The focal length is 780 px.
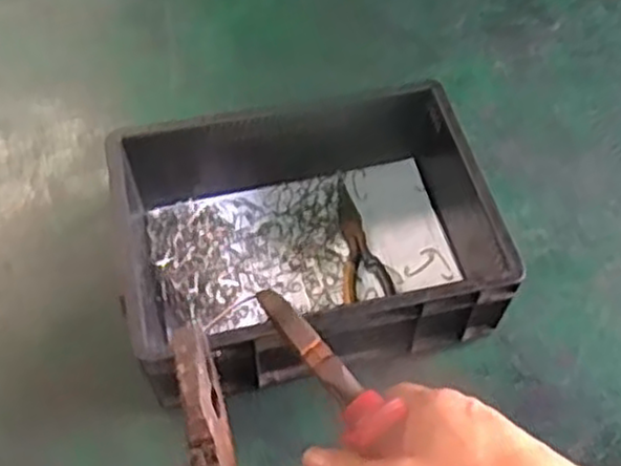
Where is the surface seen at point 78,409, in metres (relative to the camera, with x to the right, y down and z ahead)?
(-0.212, 0.162, 0.720)

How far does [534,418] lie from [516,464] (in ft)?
1.513

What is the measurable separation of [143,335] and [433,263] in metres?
0.312

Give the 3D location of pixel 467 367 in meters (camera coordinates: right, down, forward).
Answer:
(0.148, 0.127, 0.729)

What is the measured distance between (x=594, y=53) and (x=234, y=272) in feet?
1.799

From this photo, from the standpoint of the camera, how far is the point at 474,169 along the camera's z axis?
0.721 m

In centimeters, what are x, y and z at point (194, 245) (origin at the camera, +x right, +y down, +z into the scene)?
(-11.6, 1.2, 78.8)

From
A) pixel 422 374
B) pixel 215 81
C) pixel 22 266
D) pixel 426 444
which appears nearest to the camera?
pixel 426 444

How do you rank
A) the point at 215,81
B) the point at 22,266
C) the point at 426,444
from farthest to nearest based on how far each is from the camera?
the point at 215,81 > the point at 22,266 > the point at 426,444

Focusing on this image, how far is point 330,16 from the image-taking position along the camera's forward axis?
1.025 meters

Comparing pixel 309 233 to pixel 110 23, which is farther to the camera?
pixel 110 23

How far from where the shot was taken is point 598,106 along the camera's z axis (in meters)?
0.933

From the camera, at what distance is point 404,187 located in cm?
85.0

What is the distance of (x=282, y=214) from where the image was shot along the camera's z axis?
83.1 cm

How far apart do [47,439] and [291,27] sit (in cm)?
58.2

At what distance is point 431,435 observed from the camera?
0.954 ft

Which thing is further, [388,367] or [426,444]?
[388,367]

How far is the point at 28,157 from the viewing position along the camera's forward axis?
877 millimetres

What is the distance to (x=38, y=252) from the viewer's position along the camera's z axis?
2.659ft

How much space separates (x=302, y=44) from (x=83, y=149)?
30.8 cm

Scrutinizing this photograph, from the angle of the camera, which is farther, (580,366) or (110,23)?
(110,23)

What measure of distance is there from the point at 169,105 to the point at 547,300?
484mm

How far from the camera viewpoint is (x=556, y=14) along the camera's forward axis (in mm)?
993
